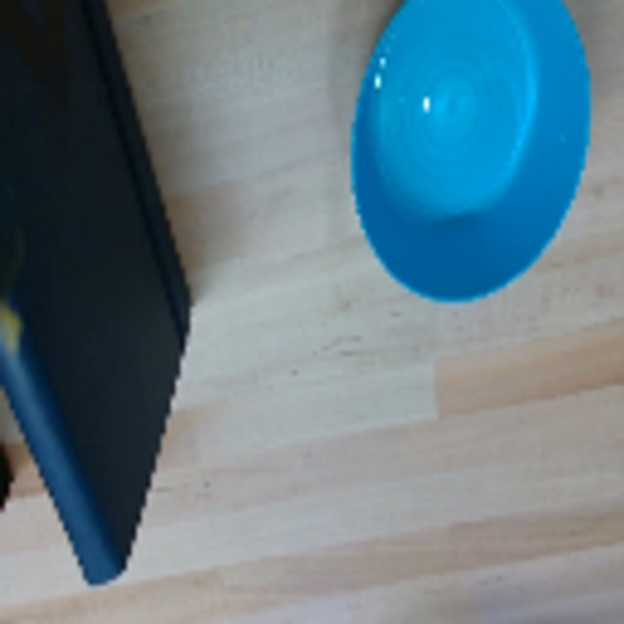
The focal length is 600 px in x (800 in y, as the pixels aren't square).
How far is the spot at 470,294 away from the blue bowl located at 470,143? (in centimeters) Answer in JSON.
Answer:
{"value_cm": 7.4}
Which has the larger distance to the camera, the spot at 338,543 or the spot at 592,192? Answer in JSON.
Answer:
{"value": "spot at 338,543"}
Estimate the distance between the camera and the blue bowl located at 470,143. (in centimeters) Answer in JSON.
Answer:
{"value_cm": 38.3}
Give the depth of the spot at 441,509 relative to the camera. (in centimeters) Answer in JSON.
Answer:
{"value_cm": 46.0}
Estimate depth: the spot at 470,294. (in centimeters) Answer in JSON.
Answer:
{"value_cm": 36.9}
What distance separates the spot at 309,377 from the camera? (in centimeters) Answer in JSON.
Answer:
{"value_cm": 42.4}
